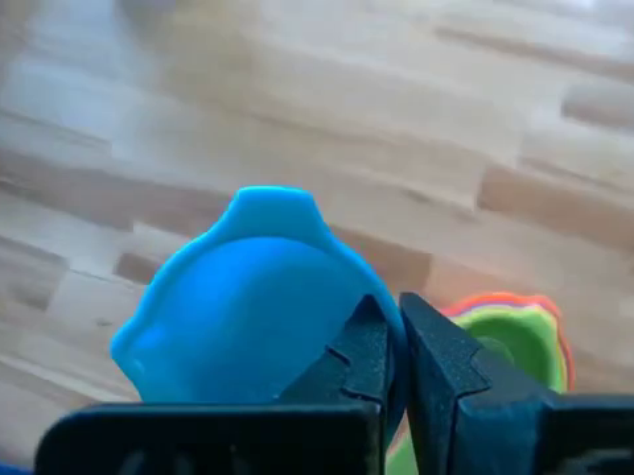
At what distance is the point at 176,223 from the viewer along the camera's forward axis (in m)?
0.345

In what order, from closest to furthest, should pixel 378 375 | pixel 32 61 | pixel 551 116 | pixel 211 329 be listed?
pixel 378 375, pixel 211 329, pixel 551 116, pixel 32 61

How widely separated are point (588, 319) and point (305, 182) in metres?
0.230

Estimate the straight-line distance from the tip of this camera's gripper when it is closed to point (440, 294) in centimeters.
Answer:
21.0

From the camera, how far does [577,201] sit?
0.995 feet

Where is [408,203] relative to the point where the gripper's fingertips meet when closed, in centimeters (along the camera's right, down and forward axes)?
(5.1, -4.4, 21.4)

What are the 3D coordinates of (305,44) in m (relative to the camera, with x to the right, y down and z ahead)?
(-0.009, -0.164, 0.363)

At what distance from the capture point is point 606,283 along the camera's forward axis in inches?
11.37

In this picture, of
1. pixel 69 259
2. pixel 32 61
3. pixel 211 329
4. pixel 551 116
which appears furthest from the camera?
pixel 32 61

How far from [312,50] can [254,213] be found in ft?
1.010

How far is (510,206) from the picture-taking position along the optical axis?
0.310 meters

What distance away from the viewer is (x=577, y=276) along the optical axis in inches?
11.52

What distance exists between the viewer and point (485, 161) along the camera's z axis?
320mm

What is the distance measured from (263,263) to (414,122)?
265 mm

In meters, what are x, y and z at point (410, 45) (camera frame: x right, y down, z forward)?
(0.078, -0.160, 0.349)

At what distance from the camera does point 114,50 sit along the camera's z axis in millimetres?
388

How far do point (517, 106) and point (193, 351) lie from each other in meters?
0.317

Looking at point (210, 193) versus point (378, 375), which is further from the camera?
point (210, 193)

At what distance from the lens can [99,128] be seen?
37.3 cm

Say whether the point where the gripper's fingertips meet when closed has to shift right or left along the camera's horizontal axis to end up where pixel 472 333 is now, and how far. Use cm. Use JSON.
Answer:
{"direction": "right", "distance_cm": 7.0}

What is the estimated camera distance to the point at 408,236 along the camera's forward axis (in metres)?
0.317

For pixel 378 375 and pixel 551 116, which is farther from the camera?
pixel 551 116

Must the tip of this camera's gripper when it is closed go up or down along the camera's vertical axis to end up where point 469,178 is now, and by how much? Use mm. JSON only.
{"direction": "up", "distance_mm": 64}

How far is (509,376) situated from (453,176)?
278mm

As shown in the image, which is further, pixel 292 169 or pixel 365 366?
pixel 292 169

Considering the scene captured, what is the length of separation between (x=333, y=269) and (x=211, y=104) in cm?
30.0

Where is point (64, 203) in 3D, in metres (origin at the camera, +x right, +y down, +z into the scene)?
(-0.204, -0.027, 0.363)
